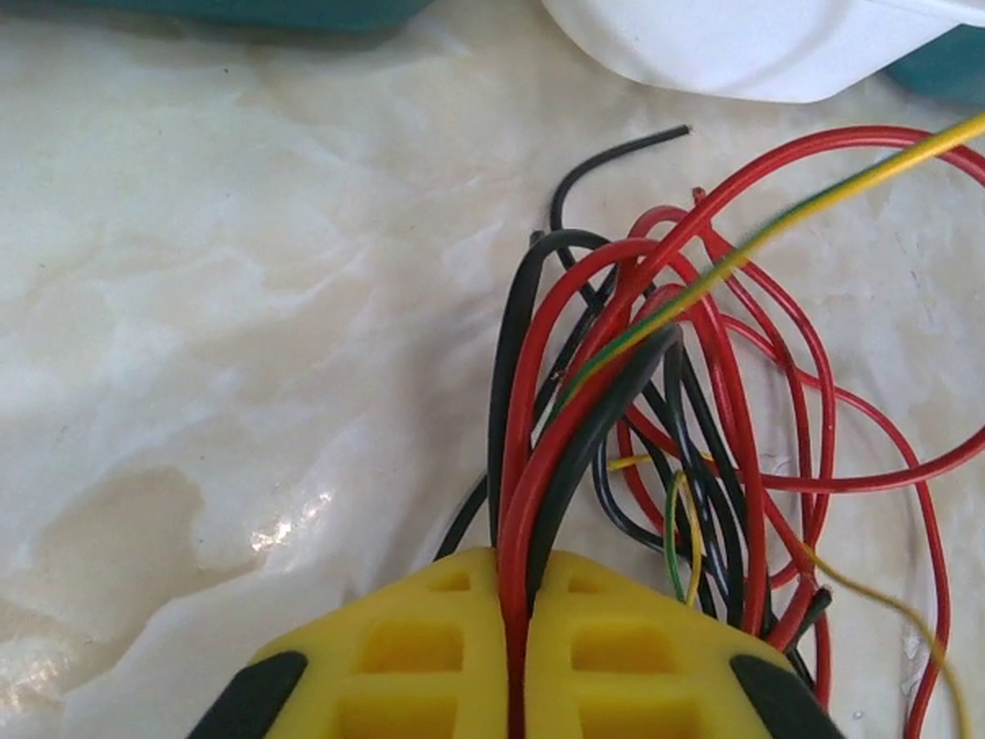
Is the white tray @ <768, 20> positioned to the left or right of the gripper in this frame? Reply in plain English.
Right for the white tray @ <768, 20>.

How much further along its pointing direction must the tool tip go to reach the level of the white tray @ <768, 20>? Reply in plain English.
11.4 centimeters ahead.

